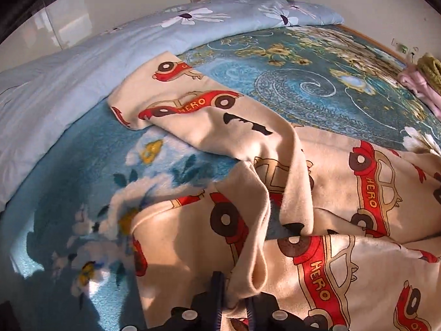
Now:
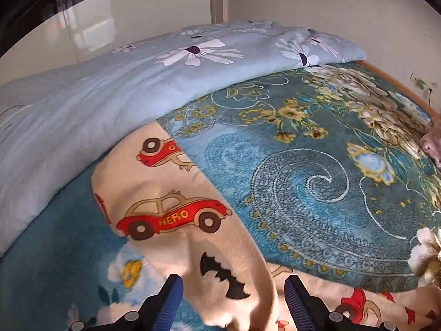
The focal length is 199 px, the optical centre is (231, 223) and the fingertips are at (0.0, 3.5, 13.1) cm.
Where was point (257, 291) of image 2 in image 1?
[278, 132]
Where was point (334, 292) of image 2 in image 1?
[344, 142]
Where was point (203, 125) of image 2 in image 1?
[205, 60]
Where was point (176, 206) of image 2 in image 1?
[193, 98]
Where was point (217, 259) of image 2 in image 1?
[237, 114]
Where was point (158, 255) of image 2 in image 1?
[181, 122]
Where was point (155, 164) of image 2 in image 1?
[170, 79]
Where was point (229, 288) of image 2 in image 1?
[253, 125]
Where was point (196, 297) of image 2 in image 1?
[223, 138]
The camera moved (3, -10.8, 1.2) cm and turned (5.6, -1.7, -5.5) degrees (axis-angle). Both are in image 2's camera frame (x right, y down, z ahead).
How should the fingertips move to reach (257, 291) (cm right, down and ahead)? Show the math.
Same point in image 1: (278, 132)
Lens distortion: too large to triangulate
Estimated depth: about 13.9 cm
Right of the camera: about 1.9 cm
Down from the camera: about 5.0 cm
Offset = (right, down, depth) - fingertips = (1.9, 5.0, 13.9) - (0.0, 3.5, 13.1) = (1.9, 1.5, 0.8) cm
If I closed now, would that point be between the fingertips? maybe
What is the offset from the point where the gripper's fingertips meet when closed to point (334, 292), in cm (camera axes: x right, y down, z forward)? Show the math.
Same point in image 1: (344, 142)
Lens distortion: too large to triangulate
Estimated depth: about 14.2 cm
Right of the camera: about 8.6 cm
Down from the camera: about 5.8 cm
Offset = (right, down, depth) - fingertips = (8.6, 5.8, 14.2) - (0.0, 3.5, 13.1) = (8.6, 2.3, 1.1) cm
If I closed now, would that point be between the fingertips? no
